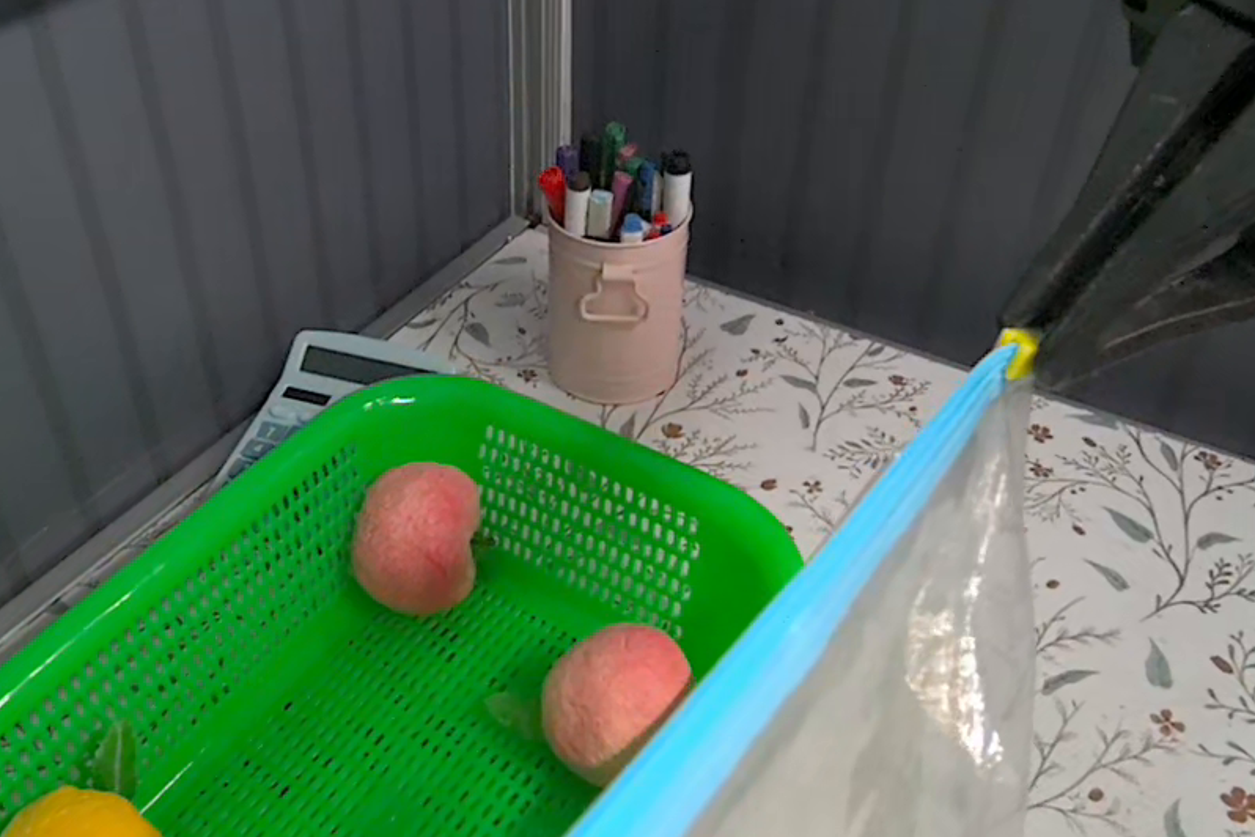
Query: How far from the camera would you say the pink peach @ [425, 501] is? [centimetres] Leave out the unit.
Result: 53.7
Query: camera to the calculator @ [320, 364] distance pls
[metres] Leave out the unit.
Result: 0.704
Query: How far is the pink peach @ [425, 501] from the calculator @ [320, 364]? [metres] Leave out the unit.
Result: 0.202
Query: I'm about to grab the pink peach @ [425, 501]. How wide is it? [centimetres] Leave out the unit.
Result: 6.0
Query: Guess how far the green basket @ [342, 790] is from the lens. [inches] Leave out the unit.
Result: 19.9
